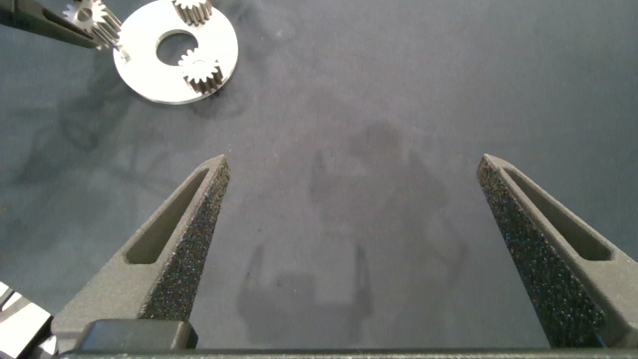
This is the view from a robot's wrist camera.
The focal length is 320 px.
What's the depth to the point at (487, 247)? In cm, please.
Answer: 35.3
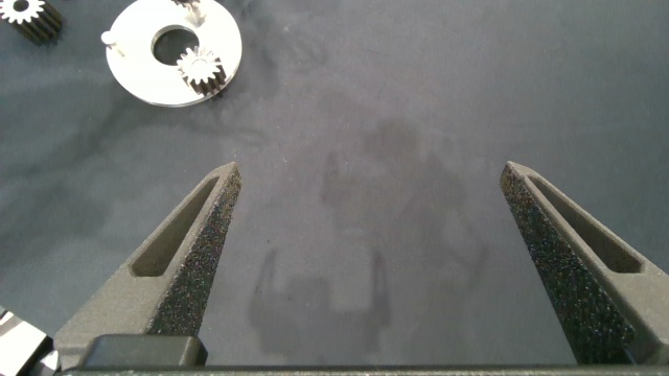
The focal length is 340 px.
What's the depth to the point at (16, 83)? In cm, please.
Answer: 34.6
